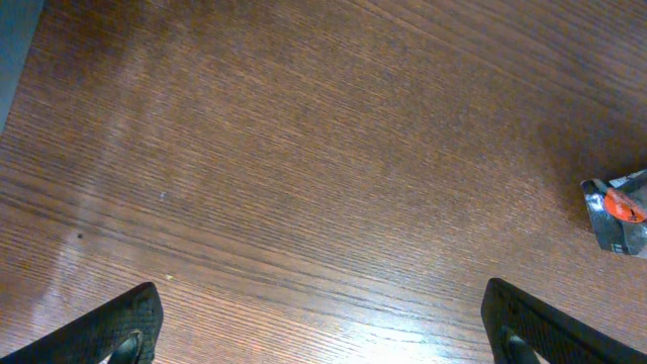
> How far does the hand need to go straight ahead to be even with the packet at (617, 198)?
8.9 centimetres
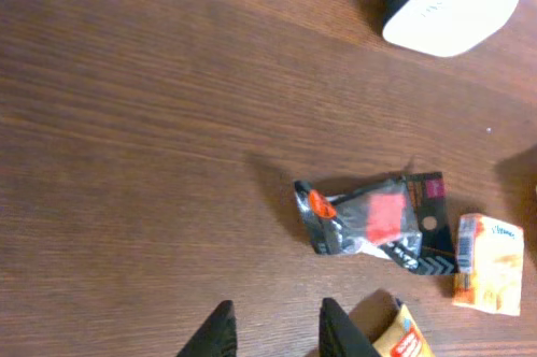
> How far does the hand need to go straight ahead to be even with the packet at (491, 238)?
15.9 centimetres
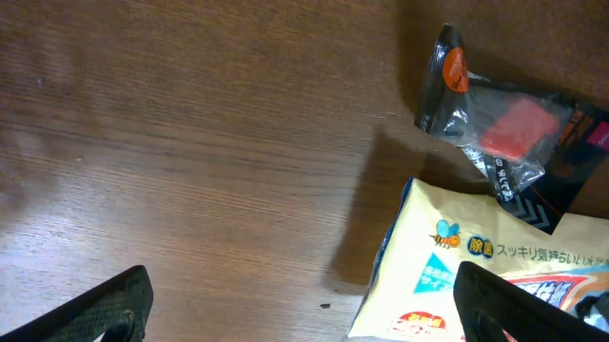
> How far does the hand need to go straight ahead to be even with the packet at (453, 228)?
8.8 centimetres
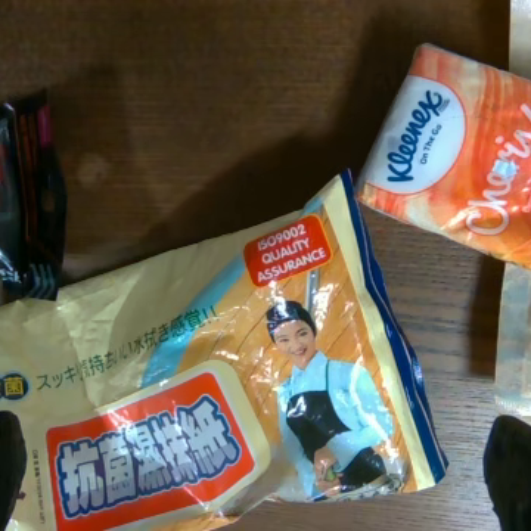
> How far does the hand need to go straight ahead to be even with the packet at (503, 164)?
7.6 centimetres
